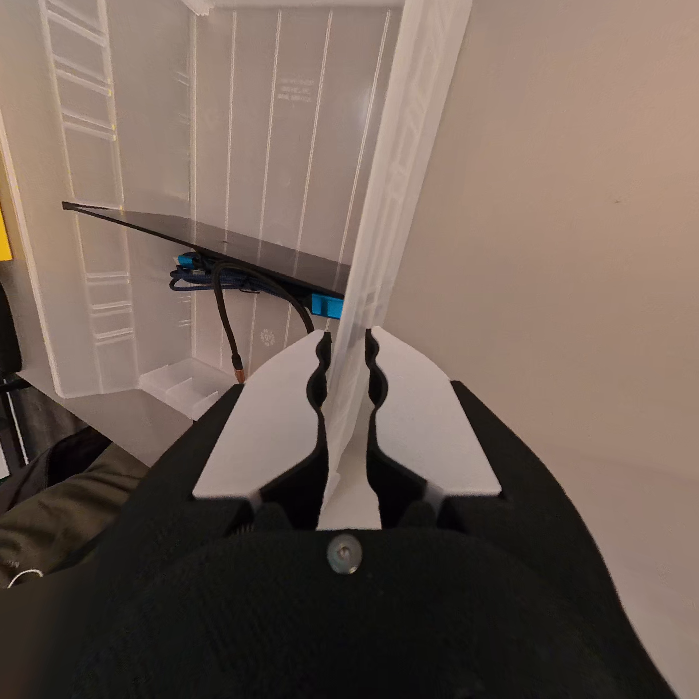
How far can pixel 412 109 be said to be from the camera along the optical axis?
0.362 feet

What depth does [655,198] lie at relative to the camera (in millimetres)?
132

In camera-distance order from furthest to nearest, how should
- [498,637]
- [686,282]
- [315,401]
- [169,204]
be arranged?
1. [169,204]
2. [686,282]
3. [315,401]
4. [498,637]

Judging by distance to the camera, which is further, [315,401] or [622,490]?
[622,490]

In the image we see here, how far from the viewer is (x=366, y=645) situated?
4.1cm

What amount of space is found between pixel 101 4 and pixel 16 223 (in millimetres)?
351

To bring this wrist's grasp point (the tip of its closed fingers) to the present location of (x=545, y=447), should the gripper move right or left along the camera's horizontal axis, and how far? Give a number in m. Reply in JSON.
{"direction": "right", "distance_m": 0.124}

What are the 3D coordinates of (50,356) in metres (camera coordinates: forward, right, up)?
(0.204, -0.207, -0.005)

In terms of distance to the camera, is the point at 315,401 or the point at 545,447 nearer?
the point at 315,401

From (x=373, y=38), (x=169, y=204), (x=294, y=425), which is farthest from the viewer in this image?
(x=169, y=204)

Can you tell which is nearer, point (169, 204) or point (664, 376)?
point (664, 376)

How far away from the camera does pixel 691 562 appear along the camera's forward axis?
0.552 feet

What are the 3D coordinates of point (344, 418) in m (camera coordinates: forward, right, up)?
(0.187, -0.003, -0.044)

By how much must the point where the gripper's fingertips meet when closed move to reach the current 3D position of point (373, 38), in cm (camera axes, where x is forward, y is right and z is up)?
(1.3, 1.4, 16.1)

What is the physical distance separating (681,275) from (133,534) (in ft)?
0.73

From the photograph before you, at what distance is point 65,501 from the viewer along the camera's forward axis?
0.41 m

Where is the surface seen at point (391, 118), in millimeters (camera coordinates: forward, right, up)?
(97, 14, 76)

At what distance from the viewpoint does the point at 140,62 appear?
0.18 metres

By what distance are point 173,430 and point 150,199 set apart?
0.857 feet

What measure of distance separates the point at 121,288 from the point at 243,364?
10.6cm

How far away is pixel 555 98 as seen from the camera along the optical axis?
13.6 centimetres

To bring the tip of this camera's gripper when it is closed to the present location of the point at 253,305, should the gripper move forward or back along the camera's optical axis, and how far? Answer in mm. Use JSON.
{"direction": "forward", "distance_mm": 101}

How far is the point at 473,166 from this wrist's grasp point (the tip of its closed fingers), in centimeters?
11.4

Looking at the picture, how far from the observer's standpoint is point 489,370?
18.4 cm

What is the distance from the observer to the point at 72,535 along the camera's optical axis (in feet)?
1.28

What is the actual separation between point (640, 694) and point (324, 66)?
0.838 feet

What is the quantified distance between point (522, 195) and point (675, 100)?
0.196ft
